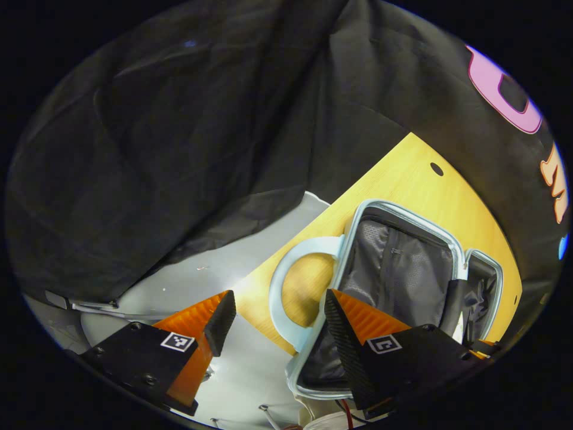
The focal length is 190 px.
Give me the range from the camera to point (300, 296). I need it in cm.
Approximately 22.1 centimeters

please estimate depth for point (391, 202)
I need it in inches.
Approximately 9.6 inches

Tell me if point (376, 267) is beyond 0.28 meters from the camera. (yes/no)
No

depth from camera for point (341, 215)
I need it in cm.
Approximately 29.8 centimeters

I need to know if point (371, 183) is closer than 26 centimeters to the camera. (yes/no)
No

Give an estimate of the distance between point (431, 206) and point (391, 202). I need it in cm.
Approximately 21.2 centimeters

